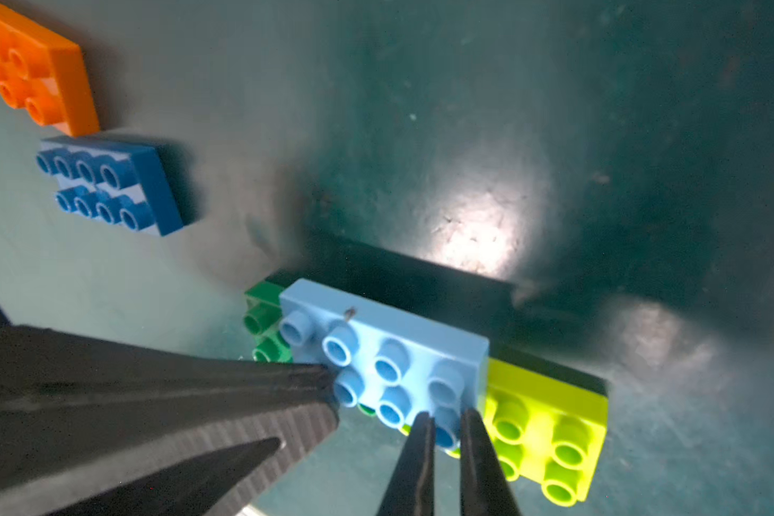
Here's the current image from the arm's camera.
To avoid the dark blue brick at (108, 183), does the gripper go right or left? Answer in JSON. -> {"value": "right"}
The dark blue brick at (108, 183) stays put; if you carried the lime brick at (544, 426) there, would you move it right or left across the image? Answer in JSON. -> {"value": "left"}
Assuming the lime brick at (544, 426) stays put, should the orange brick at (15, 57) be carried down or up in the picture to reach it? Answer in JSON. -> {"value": "down"}
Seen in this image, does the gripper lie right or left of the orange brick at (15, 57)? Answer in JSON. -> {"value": "right"}
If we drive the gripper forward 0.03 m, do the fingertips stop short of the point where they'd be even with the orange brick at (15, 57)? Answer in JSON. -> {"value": true}
